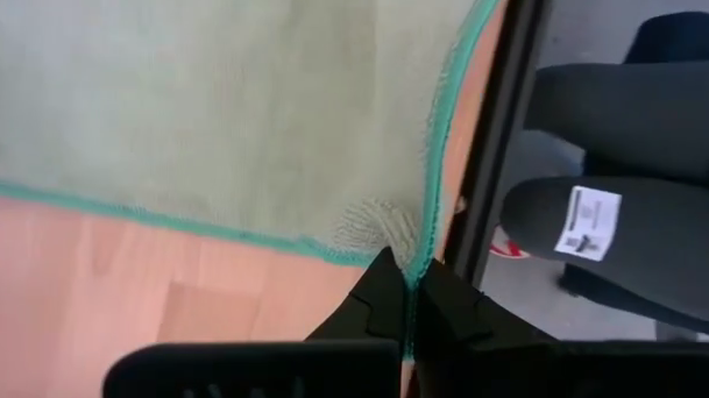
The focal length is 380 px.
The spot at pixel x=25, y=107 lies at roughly 7 in from the camera.
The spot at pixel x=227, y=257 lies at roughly 8 in from the camera.
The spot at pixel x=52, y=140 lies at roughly 7 in from the camera.
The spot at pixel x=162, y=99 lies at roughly 8 in from the camera.
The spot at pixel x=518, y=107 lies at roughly 9 in from the camera.
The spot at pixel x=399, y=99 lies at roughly 8 in from the camera.
